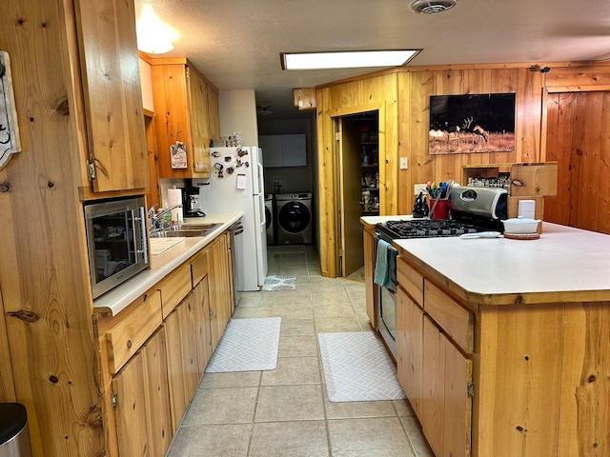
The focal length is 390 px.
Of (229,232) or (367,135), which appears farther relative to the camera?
(367,135)

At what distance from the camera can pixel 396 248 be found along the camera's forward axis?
6.45 ft

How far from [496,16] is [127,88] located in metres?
2.44

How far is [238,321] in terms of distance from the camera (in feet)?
11.1

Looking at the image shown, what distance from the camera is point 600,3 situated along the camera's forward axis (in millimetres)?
2434

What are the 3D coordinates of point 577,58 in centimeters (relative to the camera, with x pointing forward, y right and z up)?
(377, 266, 166)

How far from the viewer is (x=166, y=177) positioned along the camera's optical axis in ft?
11.2

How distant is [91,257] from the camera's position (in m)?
1.20

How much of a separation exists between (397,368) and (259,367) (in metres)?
0.91

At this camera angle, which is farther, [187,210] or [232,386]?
[187,210]

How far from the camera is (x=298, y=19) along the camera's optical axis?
249cm

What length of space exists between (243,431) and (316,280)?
9.08ft

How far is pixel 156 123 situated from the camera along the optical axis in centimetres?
336

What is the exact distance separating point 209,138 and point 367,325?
248cm

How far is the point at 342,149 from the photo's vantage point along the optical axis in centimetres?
446

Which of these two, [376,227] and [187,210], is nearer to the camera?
[376,227]

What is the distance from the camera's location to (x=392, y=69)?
12.6 feet

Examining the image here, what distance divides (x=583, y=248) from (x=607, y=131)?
3210 mm

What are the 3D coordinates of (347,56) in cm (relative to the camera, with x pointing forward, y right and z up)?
(336, 37, 150)

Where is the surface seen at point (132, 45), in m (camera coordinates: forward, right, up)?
(1.54, -0.69, 0.73)

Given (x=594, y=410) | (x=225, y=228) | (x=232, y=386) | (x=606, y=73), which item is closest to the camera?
(x=594, y=410)

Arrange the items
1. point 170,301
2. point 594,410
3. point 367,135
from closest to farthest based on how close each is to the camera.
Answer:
point 594,410 → point 170,301 → point 367,135

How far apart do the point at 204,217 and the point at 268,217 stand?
290 cm
